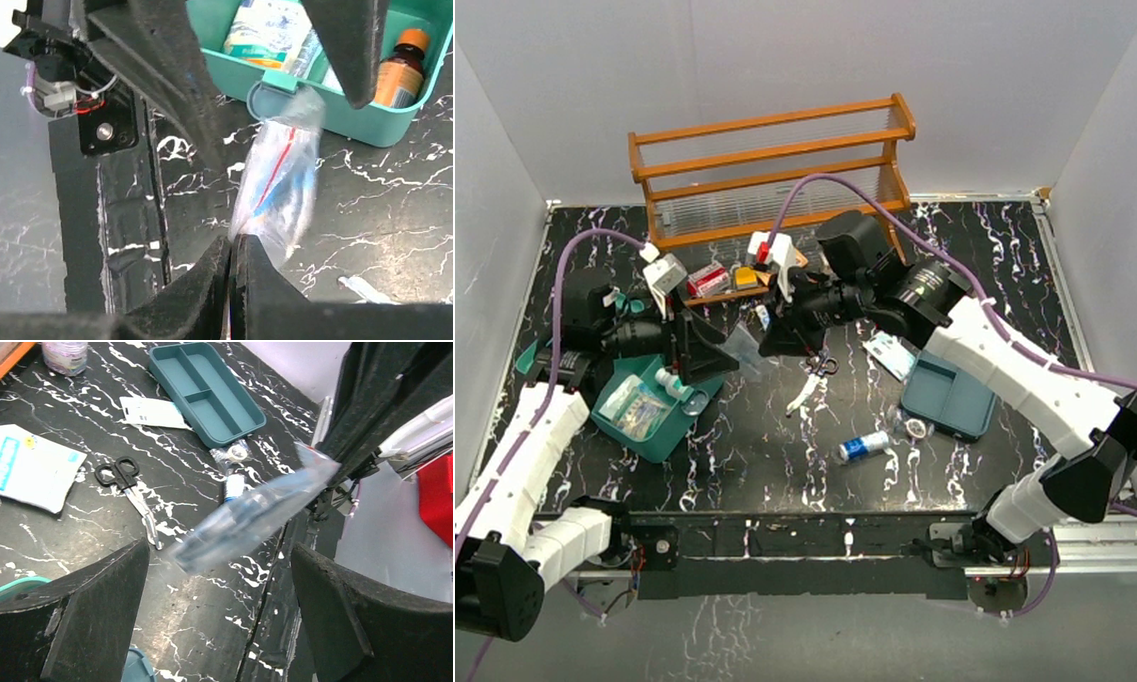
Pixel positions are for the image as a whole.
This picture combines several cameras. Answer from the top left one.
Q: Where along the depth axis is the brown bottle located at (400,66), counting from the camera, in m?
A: About 0.378 meters
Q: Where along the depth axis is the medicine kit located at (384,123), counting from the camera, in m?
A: About 0.329 meters
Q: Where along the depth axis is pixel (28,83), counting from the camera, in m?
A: About 0.547 meters
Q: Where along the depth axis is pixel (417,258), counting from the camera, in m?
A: About 0.383 meters
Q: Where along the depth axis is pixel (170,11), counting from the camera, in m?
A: About 0.135 meters
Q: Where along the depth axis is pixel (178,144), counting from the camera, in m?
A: About 0.473 meters
